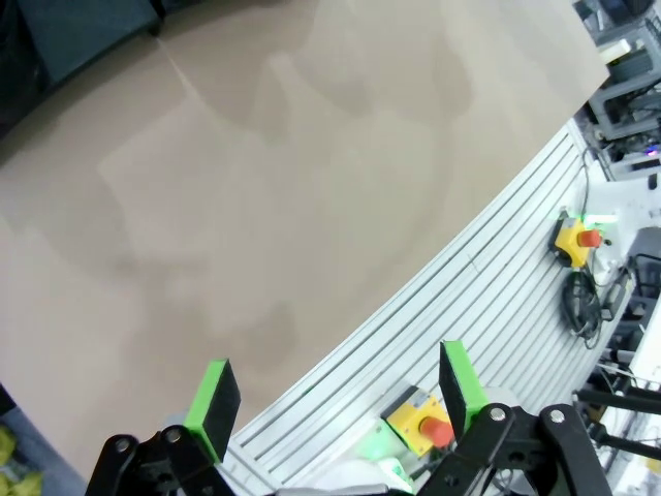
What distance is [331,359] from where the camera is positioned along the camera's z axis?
51.9 cm

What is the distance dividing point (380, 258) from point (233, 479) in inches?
14.81

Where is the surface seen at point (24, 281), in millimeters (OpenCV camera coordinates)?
(-282, 25, 261)

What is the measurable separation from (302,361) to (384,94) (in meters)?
0.307

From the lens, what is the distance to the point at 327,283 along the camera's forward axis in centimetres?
37.1

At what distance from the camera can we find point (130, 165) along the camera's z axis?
0.304 meters

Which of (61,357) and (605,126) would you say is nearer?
(61,357)

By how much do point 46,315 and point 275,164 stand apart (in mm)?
264

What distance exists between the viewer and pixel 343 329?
14.77 inches

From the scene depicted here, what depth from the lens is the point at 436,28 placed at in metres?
0.442

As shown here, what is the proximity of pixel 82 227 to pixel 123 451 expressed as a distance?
0.904 feet

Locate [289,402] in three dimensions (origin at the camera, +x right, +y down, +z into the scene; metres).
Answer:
(-0.059, 0.207, 0.494)

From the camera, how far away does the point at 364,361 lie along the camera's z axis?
53.7cm

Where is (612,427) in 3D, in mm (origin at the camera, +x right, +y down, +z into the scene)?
(682, 421, 657)

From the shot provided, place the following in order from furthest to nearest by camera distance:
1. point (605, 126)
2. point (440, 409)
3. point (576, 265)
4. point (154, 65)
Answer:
point (605, 126), point (576, 265), point (440, 409), point (154, 65)

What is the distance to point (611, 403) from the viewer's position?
22.02 inches

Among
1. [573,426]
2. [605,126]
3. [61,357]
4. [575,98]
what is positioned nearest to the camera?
[573,426]

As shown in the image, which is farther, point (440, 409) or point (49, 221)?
point (440, 409)

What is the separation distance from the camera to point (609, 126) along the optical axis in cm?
192.2

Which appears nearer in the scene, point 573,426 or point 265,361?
point 573,426

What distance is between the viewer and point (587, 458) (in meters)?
0.069

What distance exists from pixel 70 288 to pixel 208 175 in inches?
6.58

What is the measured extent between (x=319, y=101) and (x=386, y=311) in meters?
0.319
